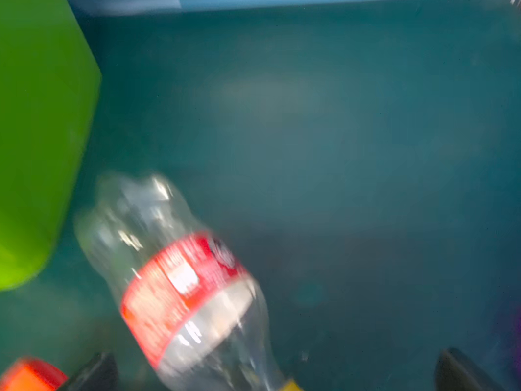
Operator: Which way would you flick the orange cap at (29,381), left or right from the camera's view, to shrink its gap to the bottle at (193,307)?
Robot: right
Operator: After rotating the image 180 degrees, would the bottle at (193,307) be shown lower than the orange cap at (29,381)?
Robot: yes
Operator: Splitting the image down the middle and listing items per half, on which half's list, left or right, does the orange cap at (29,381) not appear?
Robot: right
